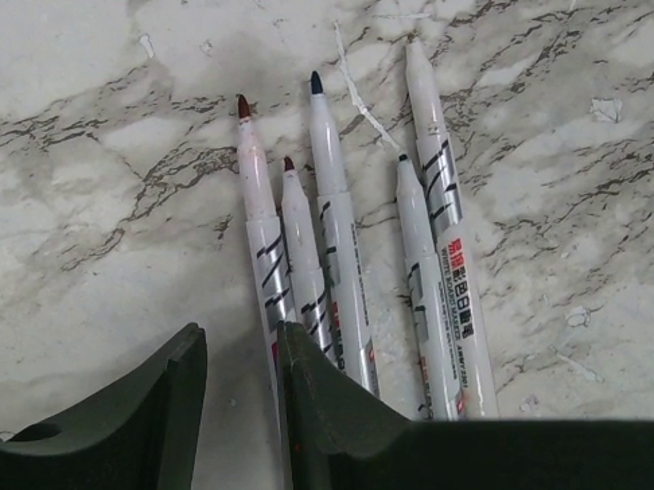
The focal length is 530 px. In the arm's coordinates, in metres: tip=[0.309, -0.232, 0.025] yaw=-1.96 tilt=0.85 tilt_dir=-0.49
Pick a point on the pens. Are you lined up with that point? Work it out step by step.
Pens: pixel (331, 251)
Where the gripper would land if lowered straight down: (237, 327)
Gap right in the picture ≈ 0.028 m
Gap up in the picture ≈ 0.023 m
Picture right, in the arm's axes = (cos(yaw), sin(yaw)) = (cos(-1.96), sin(-1.96)) = (-0.379, -0.925)
Picture up, in the arm's axes = (-sin(yaw), cos(yaw)) = (0.925, -0.379)
Move = gap right · picture right + gap up · picture up = 0.028 · (-0.379, -0.925) + 0.023 · (0.925, -0.379) = (0.011, -0.035) m
Goal = tip + move = (0.309, -0.232) + (0.011, -0.035) = (0.320, -0.267) m
Length of the move = √(0.011² + (-0.035)²) = 0.037 m
Lined up (within 0.02 m)? 0.037 ≥ 0.02, so no
